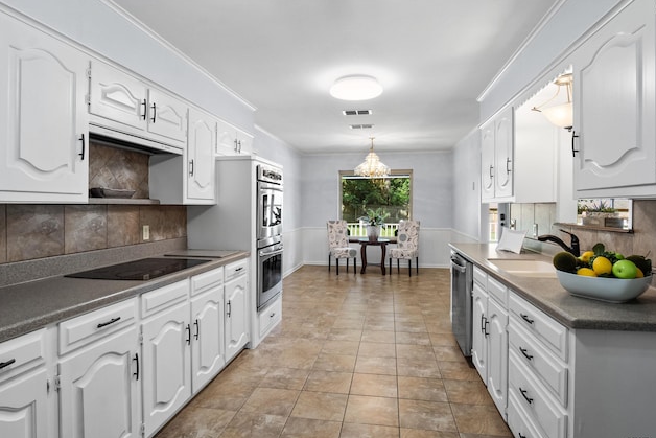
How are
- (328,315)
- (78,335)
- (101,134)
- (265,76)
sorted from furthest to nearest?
(328,315), (265,76), (101,134), (78,335)

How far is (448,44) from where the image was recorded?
2764 millimetres

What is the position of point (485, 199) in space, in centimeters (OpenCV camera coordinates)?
(154, -19, 369)

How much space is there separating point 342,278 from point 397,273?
117cm

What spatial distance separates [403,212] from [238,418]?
639 centimetres

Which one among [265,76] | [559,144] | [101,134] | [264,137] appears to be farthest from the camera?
[264,137]

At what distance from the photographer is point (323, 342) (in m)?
3.56

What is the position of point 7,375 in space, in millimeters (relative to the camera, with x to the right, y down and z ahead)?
(-1075, 526, 1250)

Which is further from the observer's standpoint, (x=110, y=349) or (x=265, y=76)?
(x=265, y=76)

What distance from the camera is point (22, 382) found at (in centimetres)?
130

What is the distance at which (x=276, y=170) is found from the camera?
3.89 metres

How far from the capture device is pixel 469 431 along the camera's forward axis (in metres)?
2.15

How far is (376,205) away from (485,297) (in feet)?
18.8

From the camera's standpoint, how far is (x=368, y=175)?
6493 millimetres

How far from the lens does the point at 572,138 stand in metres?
1.89

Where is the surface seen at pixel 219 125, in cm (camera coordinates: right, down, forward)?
(-101, -87, 350)

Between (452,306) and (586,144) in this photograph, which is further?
(452,306)

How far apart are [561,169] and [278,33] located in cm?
229

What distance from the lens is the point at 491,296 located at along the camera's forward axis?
242 centimetres

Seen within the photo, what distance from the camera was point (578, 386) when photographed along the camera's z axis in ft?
4.46

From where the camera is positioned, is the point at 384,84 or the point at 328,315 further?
the point at 328,315

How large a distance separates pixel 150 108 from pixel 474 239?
474 centimetres

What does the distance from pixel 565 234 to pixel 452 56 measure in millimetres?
1596
